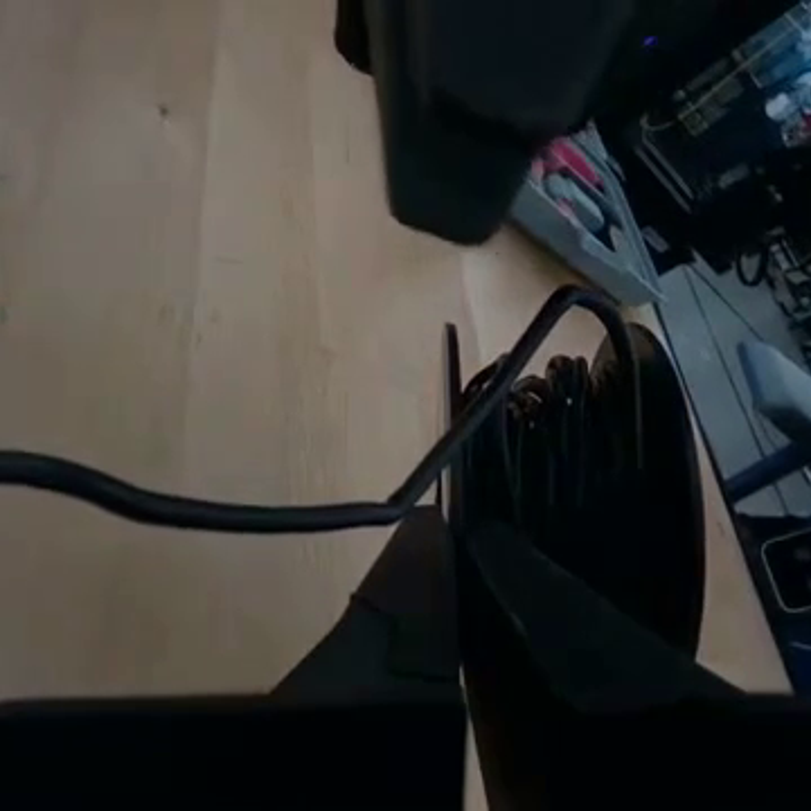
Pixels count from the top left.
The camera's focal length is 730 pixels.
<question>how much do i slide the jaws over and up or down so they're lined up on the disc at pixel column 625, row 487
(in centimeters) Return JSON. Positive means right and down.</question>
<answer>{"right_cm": 3.0, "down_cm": 0.0}</answer>
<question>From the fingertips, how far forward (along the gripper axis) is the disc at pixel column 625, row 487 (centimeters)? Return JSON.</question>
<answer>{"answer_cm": 1.7}</answer>
